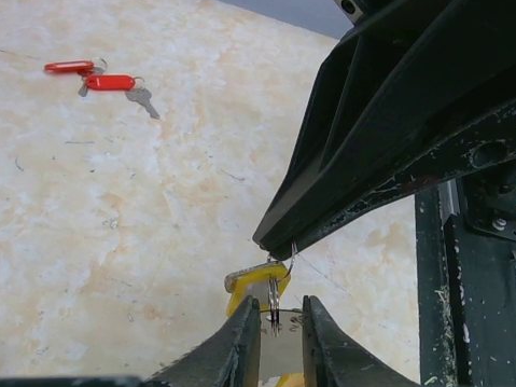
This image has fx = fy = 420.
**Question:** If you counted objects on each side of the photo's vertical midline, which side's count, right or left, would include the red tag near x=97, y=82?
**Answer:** Left

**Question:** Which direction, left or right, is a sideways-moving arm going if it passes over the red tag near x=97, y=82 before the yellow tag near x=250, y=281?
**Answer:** Right

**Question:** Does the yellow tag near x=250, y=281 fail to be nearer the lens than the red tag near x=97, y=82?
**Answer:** No

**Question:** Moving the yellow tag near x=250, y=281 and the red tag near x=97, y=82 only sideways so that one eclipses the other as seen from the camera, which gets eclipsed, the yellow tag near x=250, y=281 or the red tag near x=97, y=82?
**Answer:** The red tag

